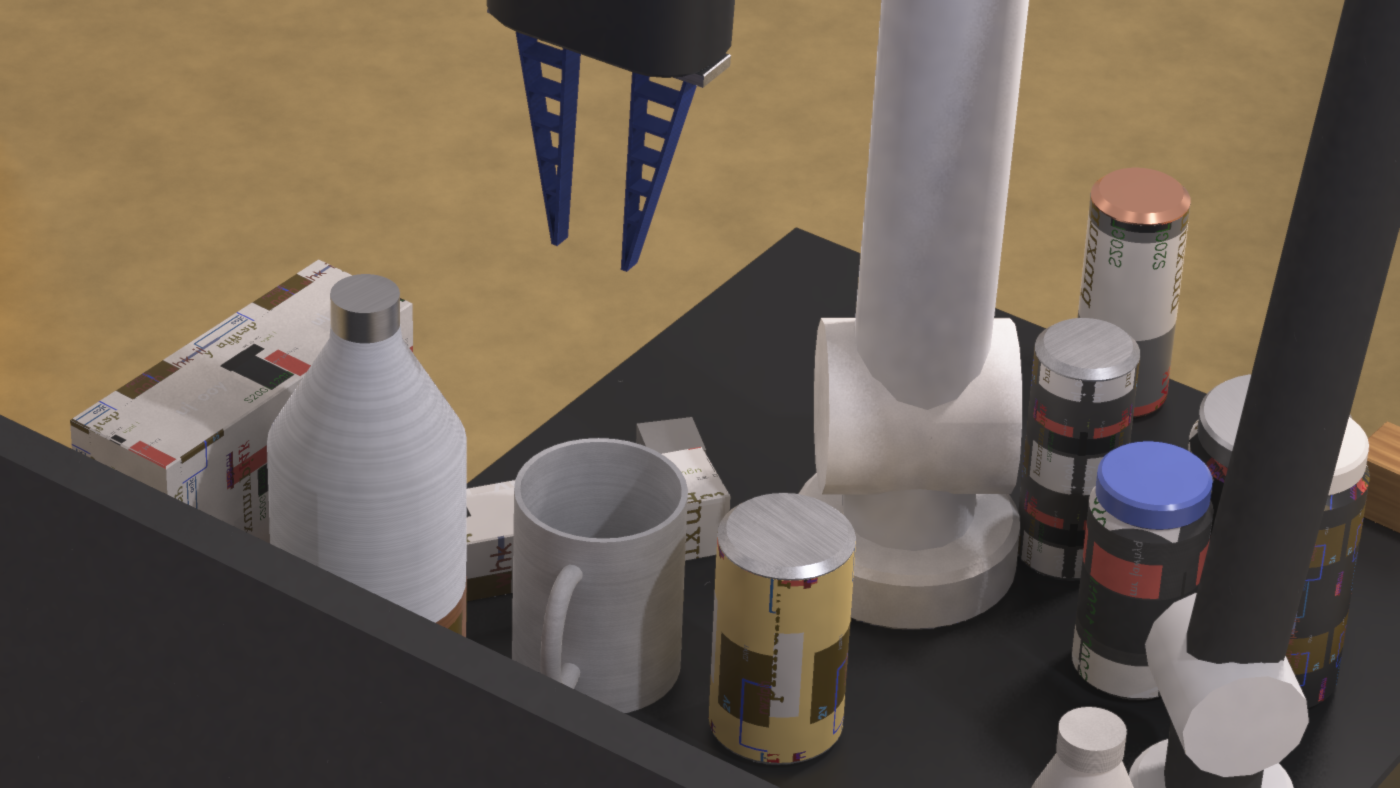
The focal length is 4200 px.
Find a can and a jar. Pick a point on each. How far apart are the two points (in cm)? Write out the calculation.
Can: pixel (1137, 268), depth ≈ 222.8 cm
Jar: pixel (1138, 559), depth ≈ 203.8 cm
Gap across the image ≈ 14.8 cm
Depth gap = 222.8 - 203.8 = 19.0 cm
Distance = √(gap across the image² + depth gap²) = √(14.8² + 19.0²) = 24.1 cm
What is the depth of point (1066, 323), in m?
2.13
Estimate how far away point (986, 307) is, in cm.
205.3
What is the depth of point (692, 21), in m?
1.65
